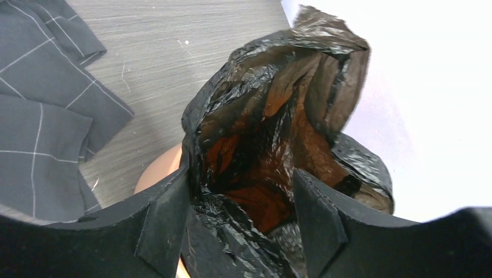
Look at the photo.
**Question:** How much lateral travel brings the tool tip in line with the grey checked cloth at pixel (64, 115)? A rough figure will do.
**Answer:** The arm's lateral step to align the jaws with the grey checked cloth at pixel (64, 115) is 28 centimetres left.

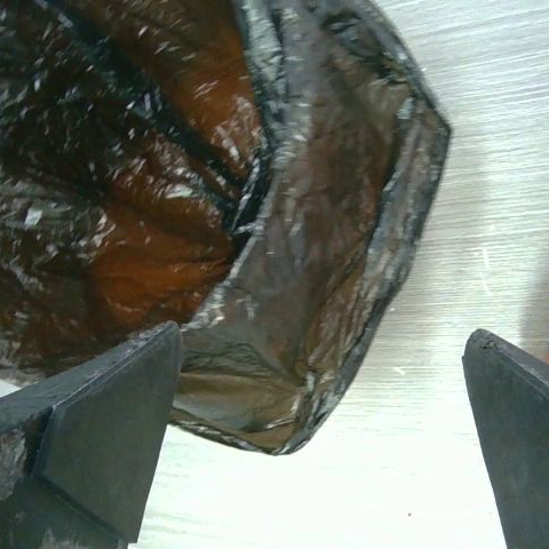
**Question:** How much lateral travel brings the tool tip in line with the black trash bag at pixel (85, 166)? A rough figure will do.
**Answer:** The arm's lateral step to align the jaws with the black trash bag at pixel (85, 166) is 17 centimetres left.

